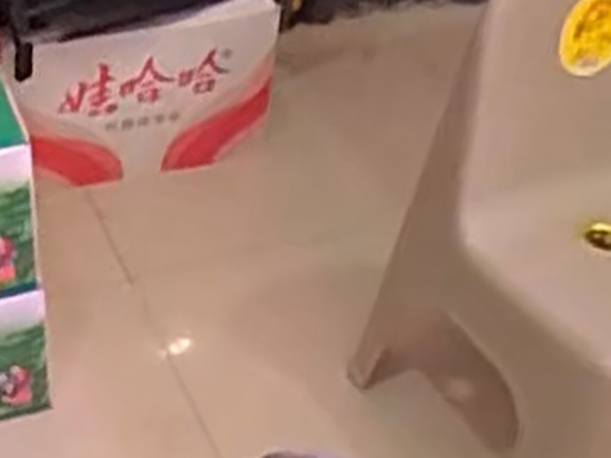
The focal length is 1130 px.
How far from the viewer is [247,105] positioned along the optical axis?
1.46 m

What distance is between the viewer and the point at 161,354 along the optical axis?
4.589 feet

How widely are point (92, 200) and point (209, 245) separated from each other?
16.3 cm

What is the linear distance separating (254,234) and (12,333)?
0.44 metres

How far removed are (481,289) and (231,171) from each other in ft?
1.79

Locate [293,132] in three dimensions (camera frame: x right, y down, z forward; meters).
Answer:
(-0.018, -0.132, 1.588)

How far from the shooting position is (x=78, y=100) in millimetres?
1426

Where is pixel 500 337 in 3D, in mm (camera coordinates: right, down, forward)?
(177, 101, 1076)

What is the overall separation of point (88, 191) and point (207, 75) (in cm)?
21.7

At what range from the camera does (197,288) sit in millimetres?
1448

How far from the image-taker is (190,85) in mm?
1487

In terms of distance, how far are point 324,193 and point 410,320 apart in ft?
1.34

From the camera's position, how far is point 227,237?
1.48 meters

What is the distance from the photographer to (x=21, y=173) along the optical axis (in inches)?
39.65

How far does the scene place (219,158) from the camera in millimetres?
1526

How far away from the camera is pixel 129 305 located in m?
1.42

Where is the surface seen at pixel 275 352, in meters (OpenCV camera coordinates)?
(-0.038, 0.153, 1.399)
